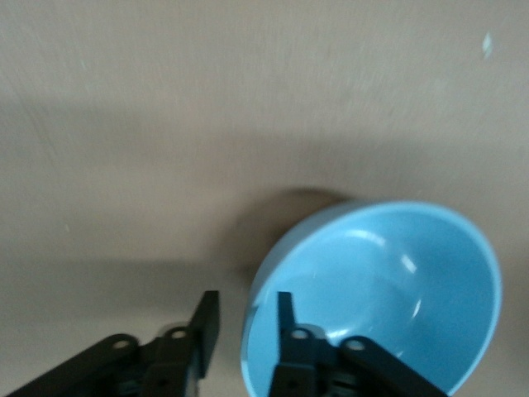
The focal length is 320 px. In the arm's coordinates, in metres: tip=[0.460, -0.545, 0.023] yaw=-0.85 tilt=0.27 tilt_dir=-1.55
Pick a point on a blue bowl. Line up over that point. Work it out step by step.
Blue bowl: pixel (401, 275)
Where the gripper would land: (246, 323)
Error right in the image: about 0.095 m
Error up in the image: about 0.010 m
Image right, in the arm's axes = (cos(yaw), sin(yaw)) = (cos(-0.85), sin(-0.85)) = (0.660, -0.751)
Image up, in the arm's axes = (-sin(yaw), cos(yaw)) = (0.751, 0.660)
Move = error right * image right + error up * image up = 0.095 * (0.660, -0.751) + 0.010 * (0.751, 0.660) = (0.070, -0.065) m
Target = tip + move = (0.460, -0.545) + (0.070, -0.065) = (0.530, -0.610) m
Length of the move = sqrt(0.070^2 + (-0.065)^2) = 0.096 m
Lined up before the move (within 0.02 m)? 0.096 >= 0.02, so no
